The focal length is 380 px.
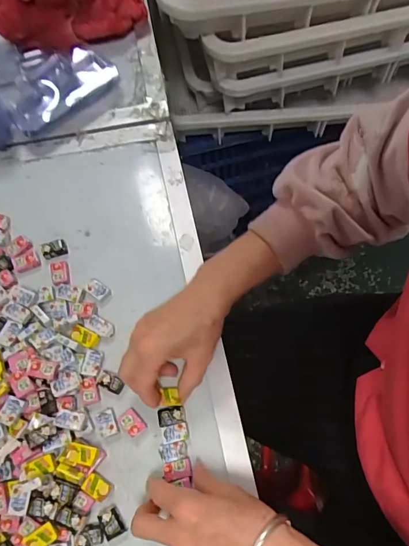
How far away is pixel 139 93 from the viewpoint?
568 mm

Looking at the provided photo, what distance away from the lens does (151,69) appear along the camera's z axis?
1.893 feet

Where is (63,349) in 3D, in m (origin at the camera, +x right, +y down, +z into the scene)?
(-0.141, 0.083, 0.407)

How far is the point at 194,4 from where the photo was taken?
593mm

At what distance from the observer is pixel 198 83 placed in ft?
2.48

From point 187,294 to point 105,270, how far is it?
0.453 ft

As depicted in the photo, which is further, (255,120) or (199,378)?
(255,120)

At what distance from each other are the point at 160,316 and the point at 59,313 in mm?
140

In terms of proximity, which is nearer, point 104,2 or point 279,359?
point 279,359

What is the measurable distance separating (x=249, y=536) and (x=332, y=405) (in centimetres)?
21.0

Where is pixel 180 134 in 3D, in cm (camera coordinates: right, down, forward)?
(-3.6, -25.1, 79.9)

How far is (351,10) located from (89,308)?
1.928 feet

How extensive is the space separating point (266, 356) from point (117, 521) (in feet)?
0.83

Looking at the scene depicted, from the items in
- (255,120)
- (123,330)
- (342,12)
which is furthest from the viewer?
(255,120)

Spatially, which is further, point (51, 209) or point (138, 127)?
point (138, 127)

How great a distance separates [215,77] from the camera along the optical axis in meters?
0.69

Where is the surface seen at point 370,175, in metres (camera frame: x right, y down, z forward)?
(0.146, -0.082, 0.335)

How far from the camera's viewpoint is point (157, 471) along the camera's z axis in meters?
0.35

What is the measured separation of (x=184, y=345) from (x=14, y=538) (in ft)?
0.77

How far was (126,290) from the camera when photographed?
446mm

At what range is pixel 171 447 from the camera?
0.36m

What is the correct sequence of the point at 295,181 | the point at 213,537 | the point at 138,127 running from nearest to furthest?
the point at 213,537 < the point at 295,181 < the point at 138,127

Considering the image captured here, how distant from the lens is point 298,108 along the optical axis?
29.31 inches
